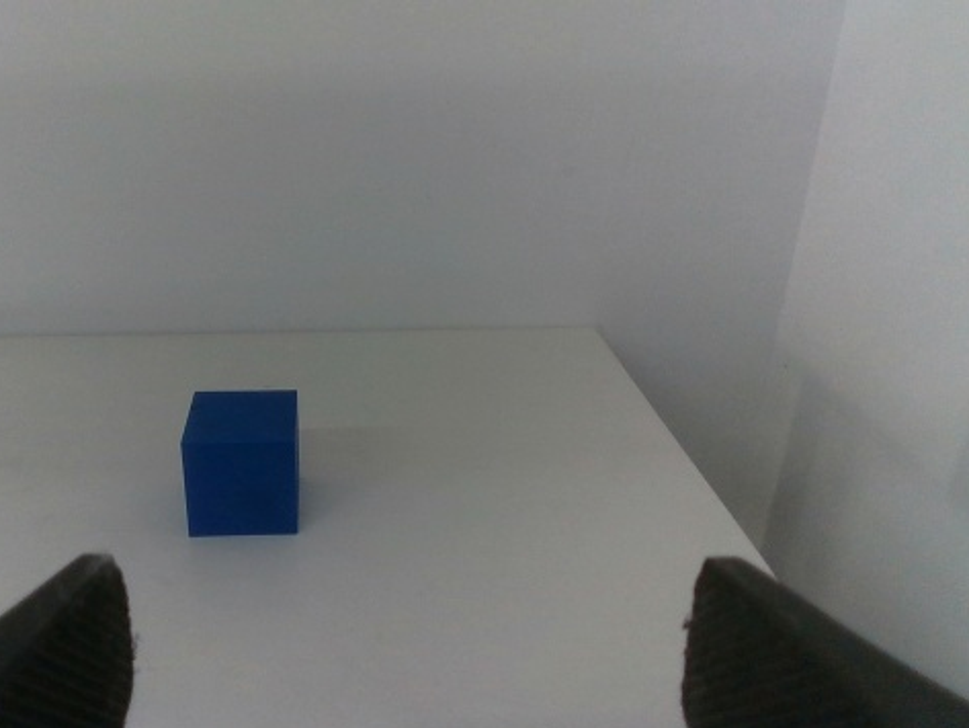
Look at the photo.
Left of the end effector or right of it, where's the blue cube?
left
How far to go forward till I'm level with the blue cube (inches)?
10.5
